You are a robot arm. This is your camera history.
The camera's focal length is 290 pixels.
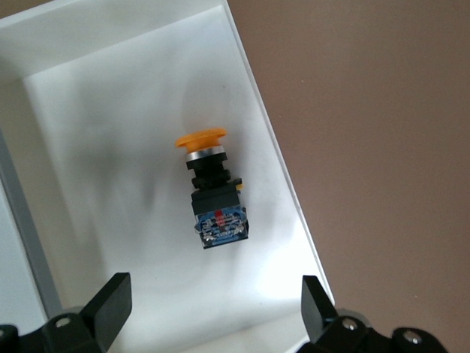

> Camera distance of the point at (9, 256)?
16 cm
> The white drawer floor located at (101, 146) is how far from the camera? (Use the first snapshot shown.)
23 cm
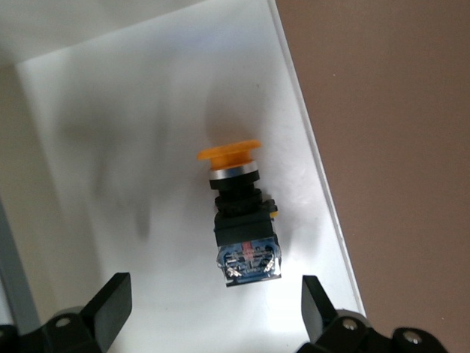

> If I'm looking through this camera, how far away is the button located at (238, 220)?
17 cm
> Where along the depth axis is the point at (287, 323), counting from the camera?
19 cm
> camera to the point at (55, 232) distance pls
20 cm
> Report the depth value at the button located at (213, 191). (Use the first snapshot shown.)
20 cm
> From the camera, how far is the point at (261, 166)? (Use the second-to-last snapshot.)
22 cm
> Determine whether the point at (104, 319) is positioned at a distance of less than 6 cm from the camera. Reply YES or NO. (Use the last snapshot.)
NO
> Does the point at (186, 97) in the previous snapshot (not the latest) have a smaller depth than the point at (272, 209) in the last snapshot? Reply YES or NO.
NO
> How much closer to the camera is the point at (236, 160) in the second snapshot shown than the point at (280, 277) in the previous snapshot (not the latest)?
6 cm
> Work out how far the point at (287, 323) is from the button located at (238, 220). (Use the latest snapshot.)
8 cm
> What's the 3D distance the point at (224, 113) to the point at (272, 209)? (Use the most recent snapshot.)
7 cm
